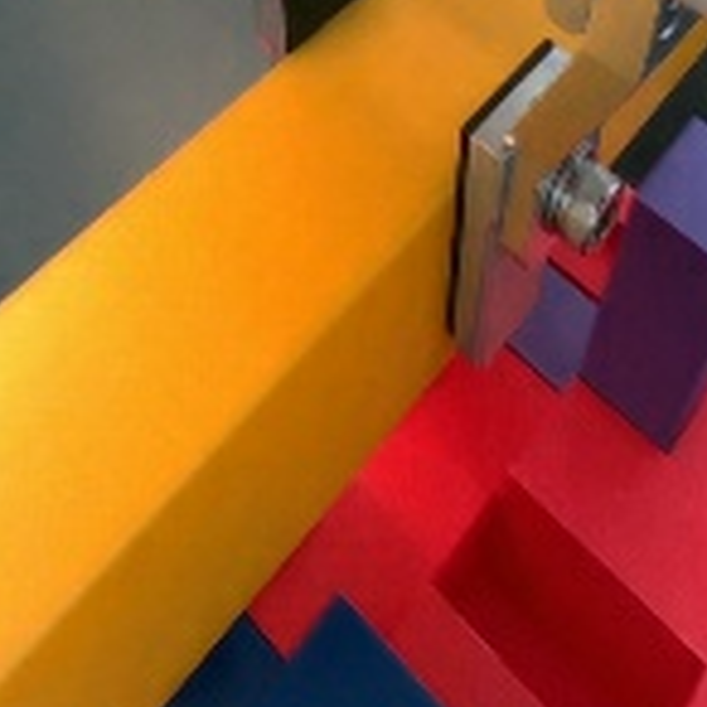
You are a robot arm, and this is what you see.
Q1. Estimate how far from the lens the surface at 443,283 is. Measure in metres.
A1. 0.126 metres

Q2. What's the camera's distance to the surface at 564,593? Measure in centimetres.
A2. 21.5 centimetres

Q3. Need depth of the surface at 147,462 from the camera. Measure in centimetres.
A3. 9.2 centimetres

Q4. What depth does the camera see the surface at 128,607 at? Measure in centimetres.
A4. 9.4 centimetres

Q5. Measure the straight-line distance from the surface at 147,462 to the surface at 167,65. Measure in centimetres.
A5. 30.9 centimetres

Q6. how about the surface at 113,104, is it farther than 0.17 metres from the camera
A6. yep

